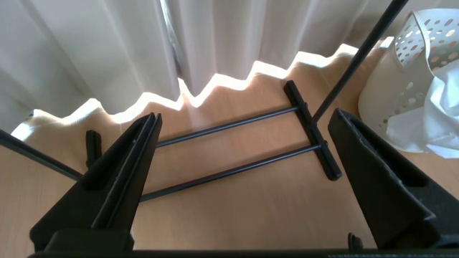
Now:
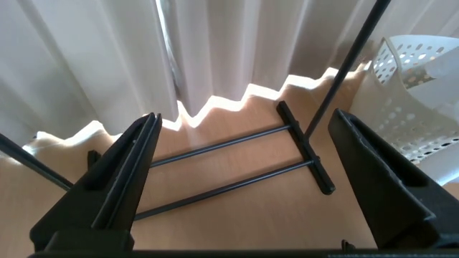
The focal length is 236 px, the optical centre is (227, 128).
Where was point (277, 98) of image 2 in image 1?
[284, 77]
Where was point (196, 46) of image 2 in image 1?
[199, 18]
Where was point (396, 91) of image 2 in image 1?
[419, 74]
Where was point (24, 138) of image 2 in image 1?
[19, 116]
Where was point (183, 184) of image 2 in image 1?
[185, 167]
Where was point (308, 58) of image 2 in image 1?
[321, 33]
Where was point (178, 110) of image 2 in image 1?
[180, 89]
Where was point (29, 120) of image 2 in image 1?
[21, 97]
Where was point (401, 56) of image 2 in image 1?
[427, 32]
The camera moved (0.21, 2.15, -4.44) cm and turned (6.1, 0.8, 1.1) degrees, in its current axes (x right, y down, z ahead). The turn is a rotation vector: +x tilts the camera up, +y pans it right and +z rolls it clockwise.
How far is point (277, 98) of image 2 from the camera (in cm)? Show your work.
In image 1: (284, 77)
Lens distortion: small
Without the rotation = (284, 77) rotated by (-6.1, -0.8, -1.1) degrees = (279, 102)
Disparity in y = 102 - 98 = 4 px, too small to triangulate
Depth by eye ~ 104.0 cm
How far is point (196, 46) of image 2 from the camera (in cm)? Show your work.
In image 1: (199, 18)
Lens distortion: small
Without the rotation = (199, 18) rotated by (-6.1, -0.8, -1.1) degrees = (195, 48)
Disparity in y = 48 - 46 = 2 px, too small to triangulate
Depth by eye ~ 71.2 cm
